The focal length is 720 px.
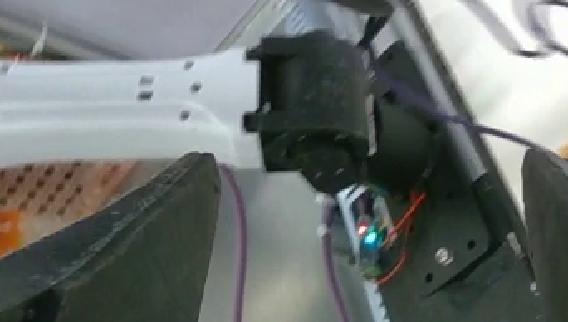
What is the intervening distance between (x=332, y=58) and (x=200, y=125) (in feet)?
0.290

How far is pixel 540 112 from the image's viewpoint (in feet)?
1.482

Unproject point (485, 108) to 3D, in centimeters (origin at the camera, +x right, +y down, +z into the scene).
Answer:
(14.1, -3.6, 48.9)

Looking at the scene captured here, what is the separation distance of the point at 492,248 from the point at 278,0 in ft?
1.304

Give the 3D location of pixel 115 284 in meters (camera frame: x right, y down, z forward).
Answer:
(-0.021, 0.015, 0.097)

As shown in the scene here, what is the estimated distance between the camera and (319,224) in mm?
600

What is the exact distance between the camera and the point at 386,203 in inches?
20.71

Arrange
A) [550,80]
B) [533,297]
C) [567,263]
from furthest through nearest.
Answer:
[550,80]
[533,297]
[567,263]

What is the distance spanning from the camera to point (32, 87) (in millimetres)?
446

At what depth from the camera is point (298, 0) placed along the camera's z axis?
2.334ft

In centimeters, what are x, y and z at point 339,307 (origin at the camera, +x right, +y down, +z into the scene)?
(4.3, 10.8, 54.7)

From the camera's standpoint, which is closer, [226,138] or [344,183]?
[226,138]

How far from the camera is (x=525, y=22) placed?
1.572 ft

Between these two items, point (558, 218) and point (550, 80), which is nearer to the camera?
point (558, 218)

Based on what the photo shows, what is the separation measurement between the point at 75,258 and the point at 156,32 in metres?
0.717

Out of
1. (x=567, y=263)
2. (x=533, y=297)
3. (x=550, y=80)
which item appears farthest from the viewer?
(x=550, y=80)

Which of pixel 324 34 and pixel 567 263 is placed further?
pixel 324 34

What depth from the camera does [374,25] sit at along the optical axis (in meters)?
0.586

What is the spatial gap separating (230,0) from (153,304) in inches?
27.12

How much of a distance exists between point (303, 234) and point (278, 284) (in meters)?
0.047

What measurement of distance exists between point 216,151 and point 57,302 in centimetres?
36.3

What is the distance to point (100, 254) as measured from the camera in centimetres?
9.5

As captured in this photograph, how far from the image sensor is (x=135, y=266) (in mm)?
104
